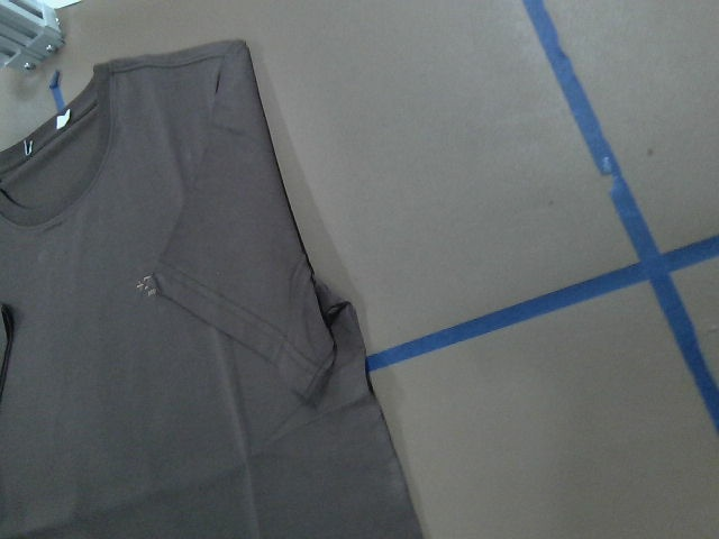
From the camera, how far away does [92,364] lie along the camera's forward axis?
423 millimetres

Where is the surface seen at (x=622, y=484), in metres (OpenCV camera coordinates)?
(0.130, 0.108, 0.258)

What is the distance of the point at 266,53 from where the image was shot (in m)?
0.387

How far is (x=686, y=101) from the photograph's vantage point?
0.266m

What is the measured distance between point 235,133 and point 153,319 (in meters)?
0.156

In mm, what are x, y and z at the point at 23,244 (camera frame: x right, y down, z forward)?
(-315, -22, 483)

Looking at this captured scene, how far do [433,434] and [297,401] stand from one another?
0.302 ft

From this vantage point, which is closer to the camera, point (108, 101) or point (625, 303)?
point (625, 303)

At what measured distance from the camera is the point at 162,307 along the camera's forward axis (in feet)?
1.307

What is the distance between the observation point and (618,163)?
0.276 metres

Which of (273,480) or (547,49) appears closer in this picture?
(547,49)

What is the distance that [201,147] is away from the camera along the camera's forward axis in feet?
1.320

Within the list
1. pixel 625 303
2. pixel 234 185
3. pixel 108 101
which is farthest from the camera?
pixel 108 101

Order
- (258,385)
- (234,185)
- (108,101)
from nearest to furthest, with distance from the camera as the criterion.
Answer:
(258,385) → (234,185) → (108,101)

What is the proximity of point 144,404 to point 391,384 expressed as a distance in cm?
20.2

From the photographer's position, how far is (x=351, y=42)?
35.7 cm

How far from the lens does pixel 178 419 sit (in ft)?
1.244

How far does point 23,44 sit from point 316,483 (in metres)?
0.464

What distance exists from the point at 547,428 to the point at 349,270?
0.148 meters

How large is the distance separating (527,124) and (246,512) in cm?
30.4

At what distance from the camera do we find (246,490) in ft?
1.144

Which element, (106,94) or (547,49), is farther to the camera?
(106,94)

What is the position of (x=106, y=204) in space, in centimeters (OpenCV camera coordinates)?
(-21.6, -5.3, 44.0)
